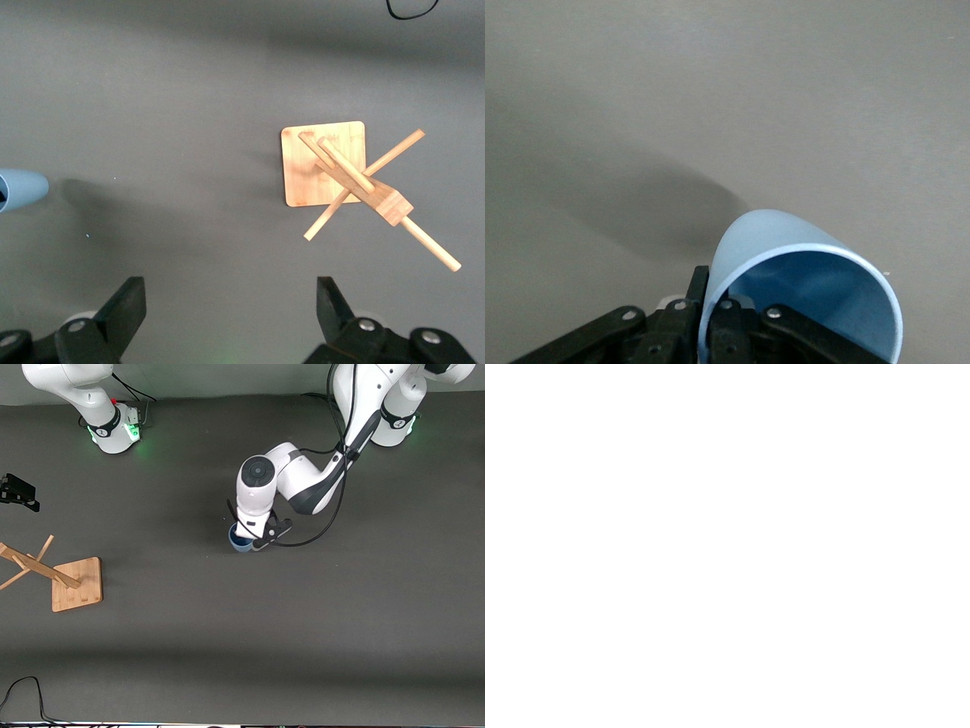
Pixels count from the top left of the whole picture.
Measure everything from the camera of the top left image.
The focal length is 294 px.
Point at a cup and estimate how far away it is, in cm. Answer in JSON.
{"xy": [19, 190], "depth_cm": 55.2}
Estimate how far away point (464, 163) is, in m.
0.566
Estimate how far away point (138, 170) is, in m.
0.617
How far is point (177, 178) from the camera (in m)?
0.613
